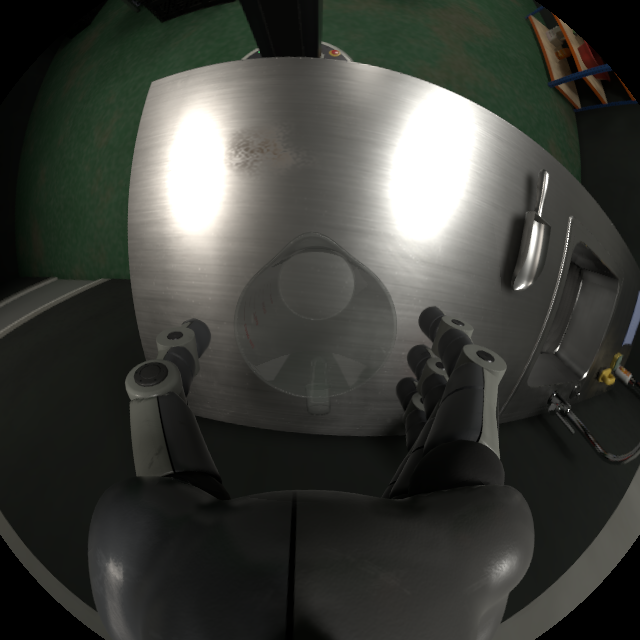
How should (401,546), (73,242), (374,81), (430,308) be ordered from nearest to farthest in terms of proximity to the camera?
(401,546) < (430,308) < (374,81) < (73,242)

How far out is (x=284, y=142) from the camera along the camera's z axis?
224 mm

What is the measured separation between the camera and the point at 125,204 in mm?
980

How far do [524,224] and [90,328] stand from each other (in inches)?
50.02

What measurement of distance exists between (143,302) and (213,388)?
19.2 cm

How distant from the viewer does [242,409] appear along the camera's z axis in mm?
387

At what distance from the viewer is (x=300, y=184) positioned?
0.810ft

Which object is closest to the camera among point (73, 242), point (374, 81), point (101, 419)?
point (374, 81)

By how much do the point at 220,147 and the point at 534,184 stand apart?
1.608ft

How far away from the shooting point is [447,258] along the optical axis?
0.282 metres

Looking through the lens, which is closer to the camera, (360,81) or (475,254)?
(360,81)

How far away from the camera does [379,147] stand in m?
0.226

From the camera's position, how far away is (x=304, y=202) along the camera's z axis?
0.256 m

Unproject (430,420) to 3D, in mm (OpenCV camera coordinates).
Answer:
(53, 48, 95)

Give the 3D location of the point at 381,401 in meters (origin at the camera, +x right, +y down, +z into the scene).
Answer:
(0.108, 0.143, 0.380)

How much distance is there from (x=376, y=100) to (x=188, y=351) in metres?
0.343

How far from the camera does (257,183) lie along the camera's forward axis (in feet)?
0.802

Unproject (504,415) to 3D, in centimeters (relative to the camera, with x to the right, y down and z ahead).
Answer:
(46.8, 24.2, 42.3)

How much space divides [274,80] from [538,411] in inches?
38.31

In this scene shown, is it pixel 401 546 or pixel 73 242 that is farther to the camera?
pixel 73 242

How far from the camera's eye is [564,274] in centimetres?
27.9

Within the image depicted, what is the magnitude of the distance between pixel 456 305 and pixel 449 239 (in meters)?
0.101

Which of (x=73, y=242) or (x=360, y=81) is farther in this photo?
(x=73, y=242)
